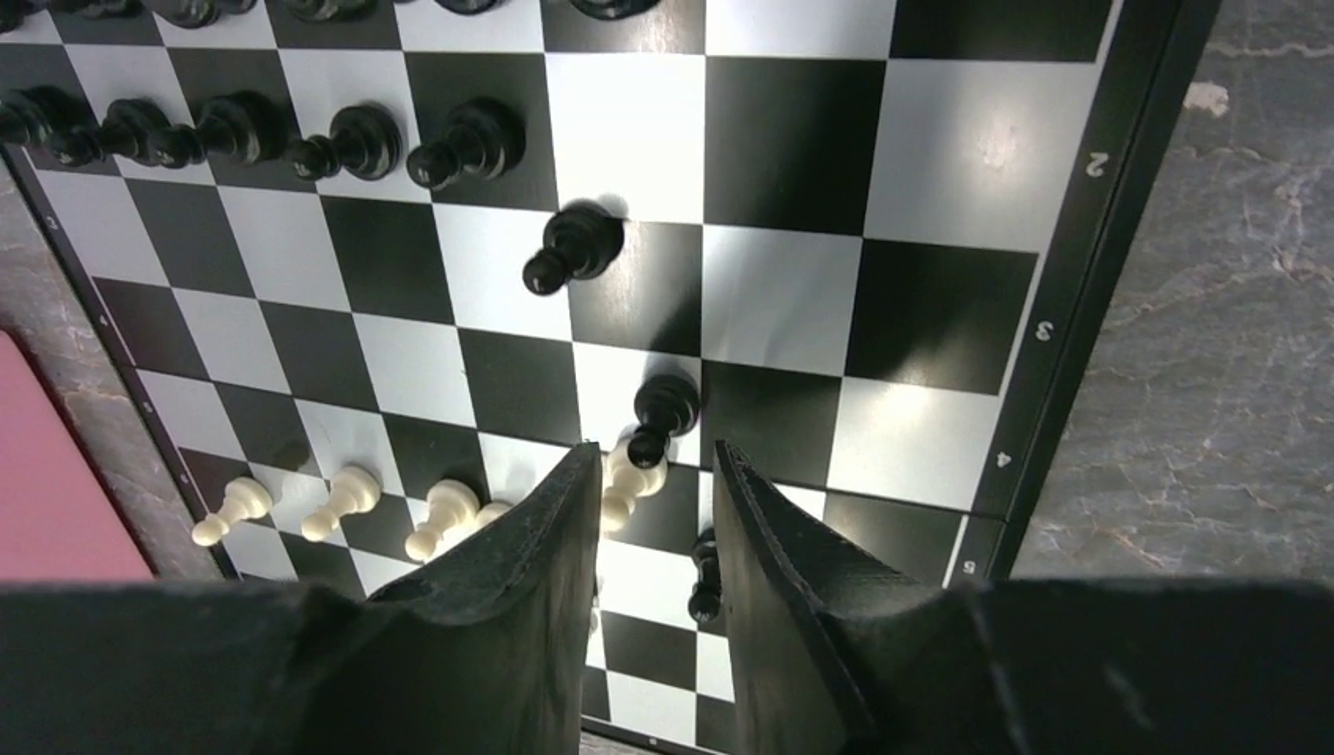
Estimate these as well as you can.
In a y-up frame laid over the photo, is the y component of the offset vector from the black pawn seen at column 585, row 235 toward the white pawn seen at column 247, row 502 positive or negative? negative
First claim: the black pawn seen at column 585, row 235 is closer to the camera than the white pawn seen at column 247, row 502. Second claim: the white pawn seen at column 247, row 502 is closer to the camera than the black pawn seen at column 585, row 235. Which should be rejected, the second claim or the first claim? the second claim
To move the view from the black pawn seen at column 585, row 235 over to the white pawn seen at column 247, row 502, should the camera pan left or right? left
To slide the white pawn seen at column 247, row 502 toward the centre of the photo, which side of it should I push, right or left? left
